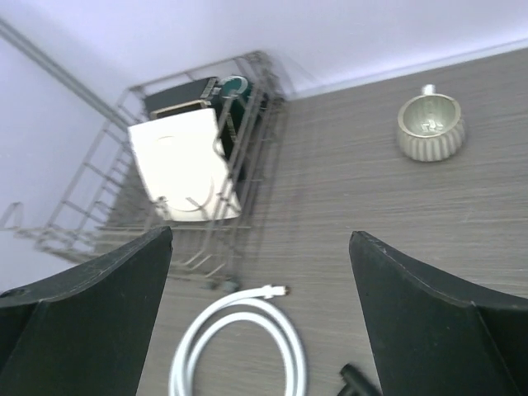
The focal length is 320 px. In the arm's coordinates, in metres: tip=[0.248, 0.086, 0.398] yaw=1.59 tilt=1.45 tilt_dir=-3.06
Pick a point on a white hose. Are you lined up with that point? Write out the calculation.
White hose: at (283, 332)
Spot straight below the gripper: (394, 343)
Offset right in the image ~ -0.166 m
Offset up in the image ~ 0.027 m
Image right, in the arm's axes = (cos(yaw), sin(yaw)) = (cos(1.59), sin(1.59)) = (-0.019, 1.000)
Image up, in the arm's axes = (-sin(yaw), cos(yaw)) = (-1.000, -0.019)
Move = offset right * image right + offset up * image up = -0.166 * (-0.019, 1.000) + 0.027 * (-1.000, -0.019) = (-0.024, -0.167) m
Goal = tip + move = (0.248, 0.086) + (-0.024, -0.167) = (0.224, -0.081) m
Distance to move = sqrt((-0.024)**2 + (-0.167)**2) = 0.169 m
Lined up (within 0.02 m)? 0.169 >= 0.02, so no
